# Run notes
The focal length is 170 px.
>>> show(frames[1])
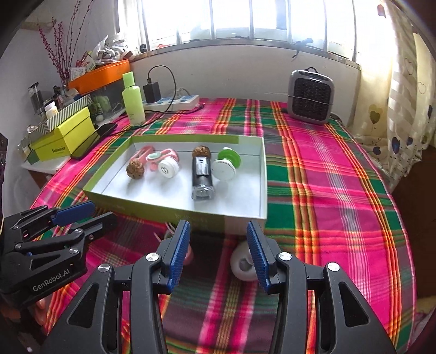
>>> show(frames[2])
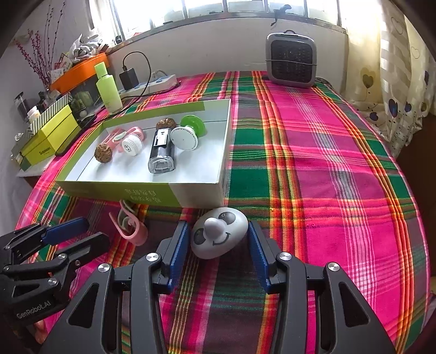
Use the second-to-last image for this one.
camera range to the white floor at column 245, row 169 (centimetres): 24.4
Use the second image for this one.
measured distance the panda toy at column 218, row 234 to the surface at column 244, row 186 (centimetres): 6.2
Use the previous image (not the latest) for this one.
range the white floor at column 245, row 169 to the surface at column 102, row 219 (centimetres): 19.6
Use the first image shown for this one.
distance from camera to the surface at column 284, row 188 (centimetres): 21.3
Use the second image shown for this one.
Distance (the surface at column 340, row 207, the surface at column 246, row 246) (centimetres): 9.5
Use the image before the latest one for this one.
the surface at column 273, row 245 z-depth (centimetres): 8.8
